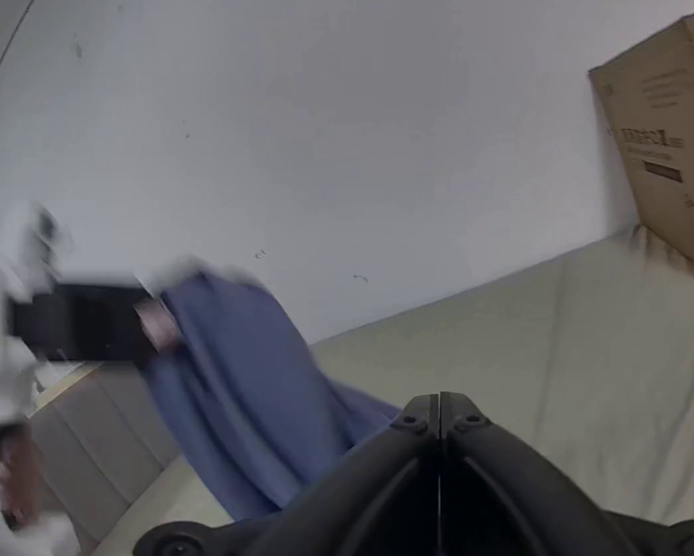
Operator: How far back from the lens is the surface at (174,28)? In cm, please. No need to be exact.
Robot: Roughly 122 cm.
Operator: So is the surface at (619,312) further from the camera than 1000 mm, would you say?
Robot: Nope.
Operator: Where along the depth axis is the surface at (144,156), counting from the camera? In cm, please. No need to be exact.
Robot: Roughly 147 cm.
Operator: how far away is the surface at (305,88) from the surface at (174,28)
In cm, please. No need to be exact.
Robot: Roughly 69 cm.
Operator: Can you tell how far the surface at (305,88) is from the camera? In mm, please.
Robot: Roughly 1126 mm.
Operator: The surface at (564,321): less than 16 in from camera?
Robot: Nope.
